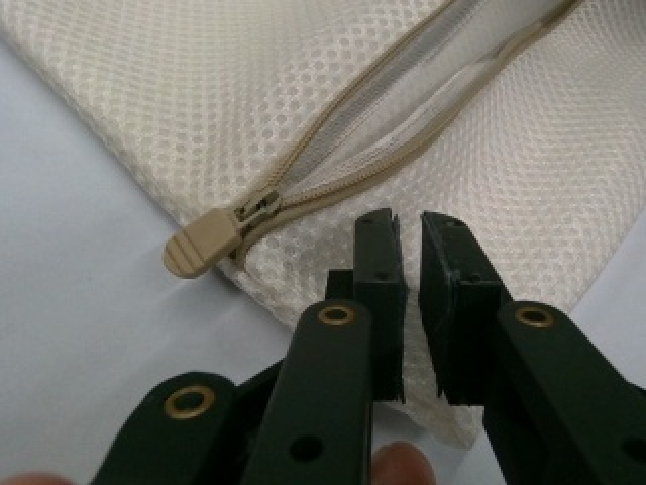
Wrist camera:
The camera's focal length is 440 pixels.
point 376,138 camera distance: 11 centimetres
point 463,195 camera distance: 11 centimetres
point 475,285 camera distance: 7 centimetres
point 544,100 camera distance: 15 centimetres
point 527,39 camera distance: 16 centimetres
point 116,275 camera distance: 10 centimetres
